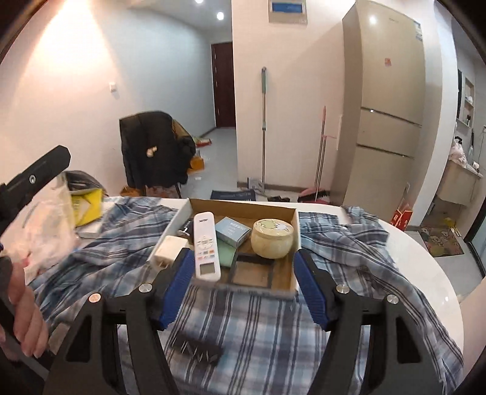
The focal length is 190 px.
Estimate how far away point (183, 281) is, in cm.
9.3
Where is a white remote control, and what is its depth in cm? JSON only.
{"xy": [206, 245], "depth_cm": 31.3}
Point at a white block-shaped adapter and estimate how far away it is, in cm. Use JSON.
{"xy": [168, 248], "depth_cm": 29.2}
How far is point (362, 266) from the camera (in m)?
0.266
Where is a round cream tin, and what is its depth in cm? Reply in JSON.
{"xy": [272, 238], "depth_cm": 28.7}
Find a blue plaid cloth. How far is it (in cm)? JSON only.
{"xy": [261, 328], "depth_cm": 22.0}
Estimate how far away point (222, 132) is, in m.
3.989
